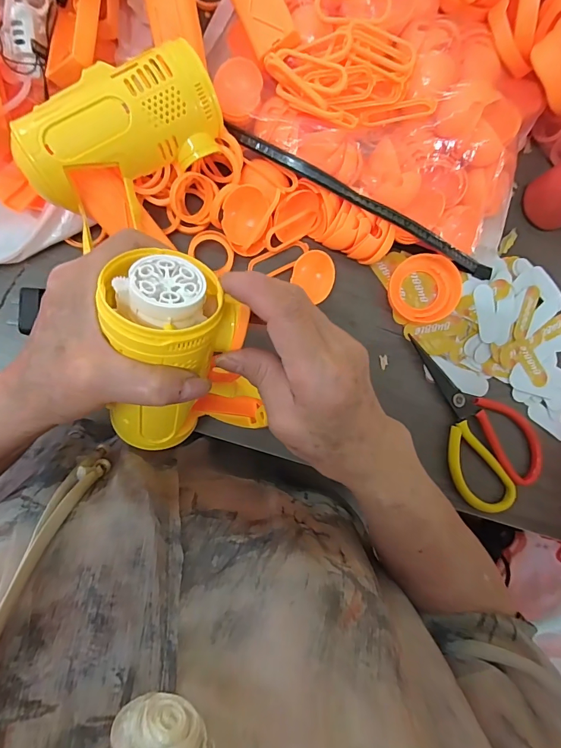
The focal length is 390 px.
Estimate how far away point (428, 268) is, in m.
0.33
